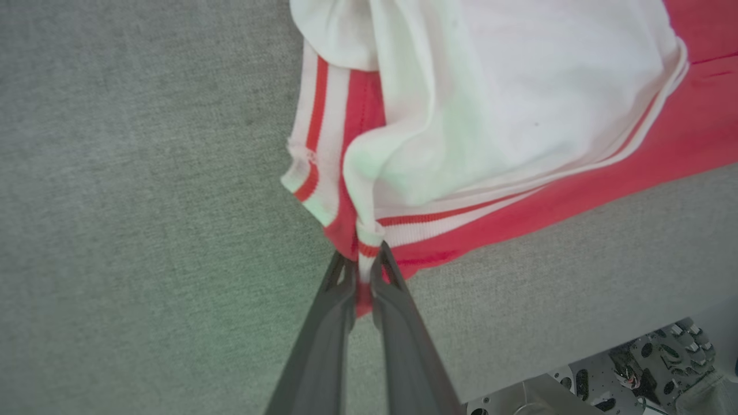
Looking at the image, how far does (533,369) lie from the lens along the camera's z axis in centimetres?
15.0

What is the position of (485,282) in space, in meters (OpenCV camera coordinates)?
(0.056, 0.039, 0.134)

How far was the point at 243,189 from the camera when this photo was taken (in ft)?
0.39

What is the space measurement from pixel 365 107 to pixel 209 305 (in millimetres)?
108

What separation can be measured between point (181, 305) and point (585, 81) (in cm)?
19.0

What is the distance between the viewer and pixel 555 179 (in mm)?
117

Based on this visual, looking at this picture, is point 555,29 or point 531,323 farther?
point 531,323

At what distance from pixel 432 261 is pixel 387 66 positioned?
0.08 m

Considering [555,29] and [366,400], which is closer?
[555,29]

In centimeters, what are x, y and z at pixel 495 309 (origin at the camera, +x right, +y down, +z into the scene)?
(6.3, 5.3, 13.8)

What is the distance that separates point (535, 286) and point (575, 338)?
0.141ft

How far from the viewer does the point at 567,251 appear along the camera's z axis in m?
0.14

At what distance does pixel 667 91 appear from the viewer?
112 millimetres

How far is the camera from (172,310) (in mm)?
122

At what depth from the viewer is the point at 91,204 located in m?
0.11

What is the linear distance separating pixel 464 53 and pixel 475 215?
0.06 m

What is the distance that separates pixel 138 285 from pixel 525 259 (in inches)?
6.89

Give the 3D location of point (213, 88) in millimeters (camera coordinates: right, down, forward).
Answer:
(-60, -43, 108)

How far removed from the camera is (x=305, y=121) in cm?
10.5

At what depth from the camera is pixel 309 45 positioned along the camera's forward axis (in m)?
0.10
